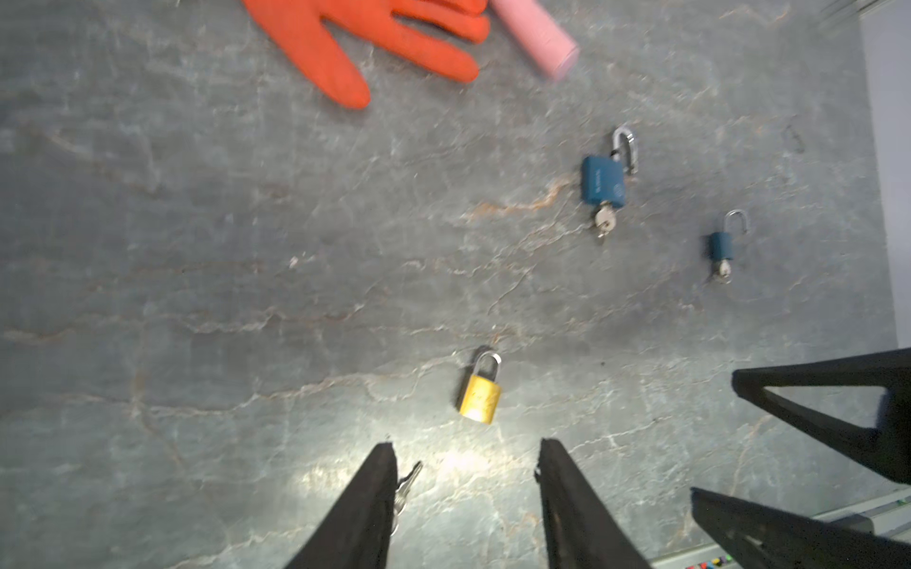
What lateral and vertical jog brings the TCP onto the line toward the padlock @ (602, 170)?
4.7 inches right, 1.8 inches up
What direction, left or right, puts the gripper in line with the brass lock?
right
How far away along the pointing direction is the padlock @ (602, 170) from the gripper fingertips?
roughly 8.2 inches
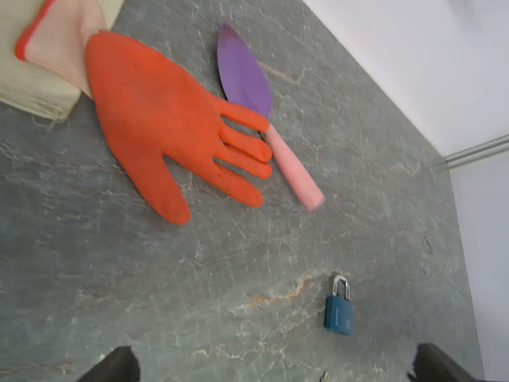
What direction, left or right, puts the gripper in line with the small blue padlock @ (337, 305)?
right
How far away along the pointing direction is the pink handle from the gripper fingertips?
roughly 8.5 inches
